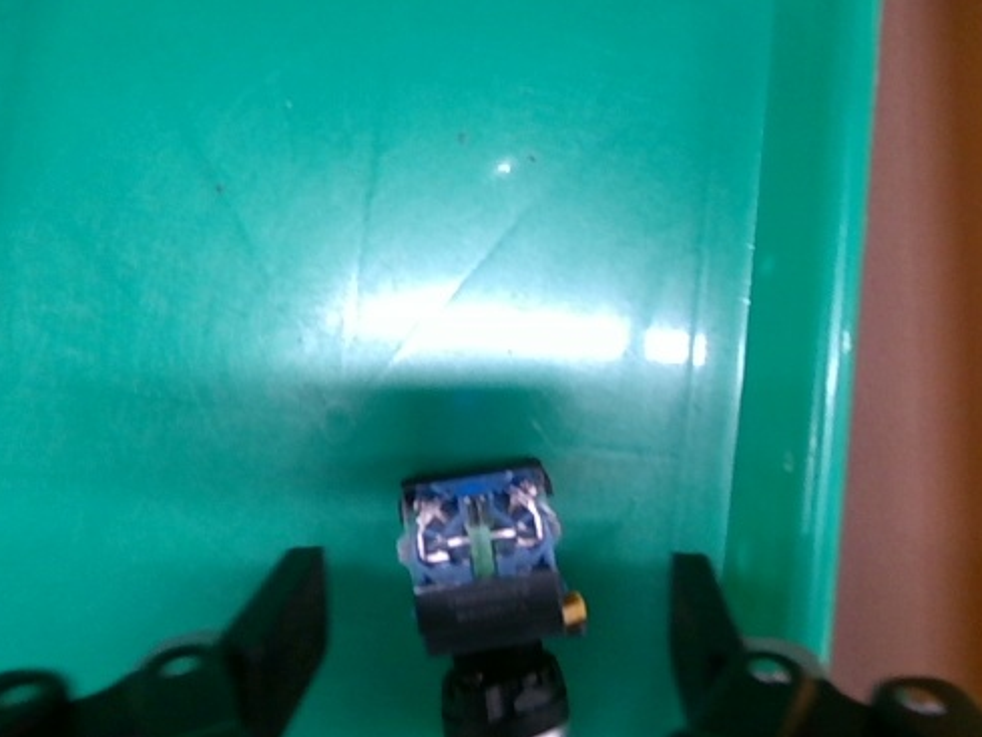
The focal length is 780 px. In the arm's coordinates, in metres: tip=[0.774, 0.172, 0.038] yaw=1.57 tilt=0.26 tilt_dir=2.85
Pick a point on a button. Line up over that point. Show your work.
Button: pixel (482, 551)
Going straight down, the gripper lands at: (503, 578)
Error right in the picture ≈ -0.005 m
Error up in the picture ≈ 0.005 m
Picture right, in the arm's axes = (cos(yaw), sin(yaw)) = (cos(1.57), sin(1.57)) = (0.001, 1.000)
Picture up, in the arm's axes = (-sin(yaw), cos(yaw)) = (-1.000, 0.001)
Move = error right × picture right + error up × picture up = -0.005 × (0.001, 1.000) + 0.005 × (-1.000, 0.001) = (-0.005, -0.005) m
Target = tip + move = (0.774, 0.172) + (-0.005, -0.005) = (0.769, 0.167) m
Length of the move = √((-0.005)² + (-0.005)²) = 0.007 m
Lined up before moving (within 0.02 m)? 0.007 < 0.02, so yes
